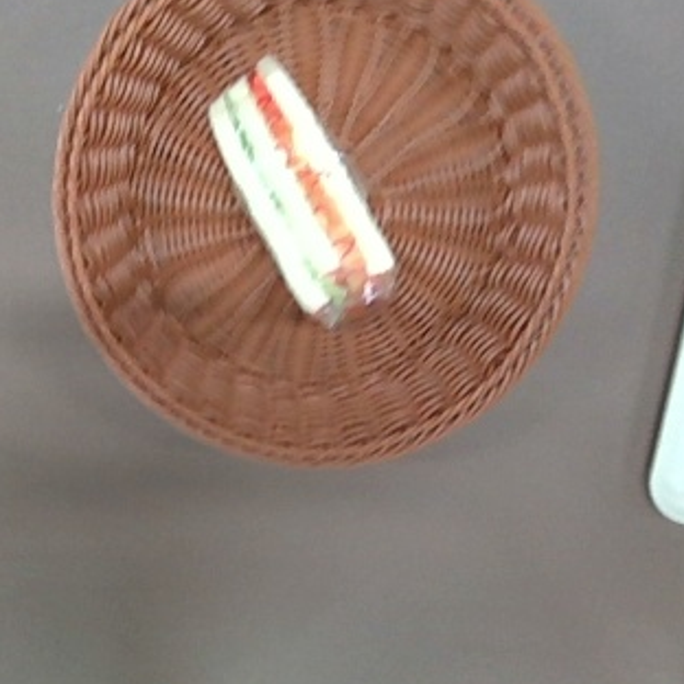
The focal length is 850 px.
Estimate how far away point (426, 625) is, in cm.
61.5
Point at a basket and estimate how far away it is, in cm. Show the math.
Location: (428, 64)
Endpoints: (55, 187), (595, 187)
Size in the image = 595 - 55 = 540 px
Real size ≈ 28.8 cm
Distance from the camera = focal length × real size / size in the image = 850 × 28.8 / 540 = 45.3 cm
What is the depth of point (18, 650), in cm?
64.1
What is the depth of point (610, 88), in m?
0.481
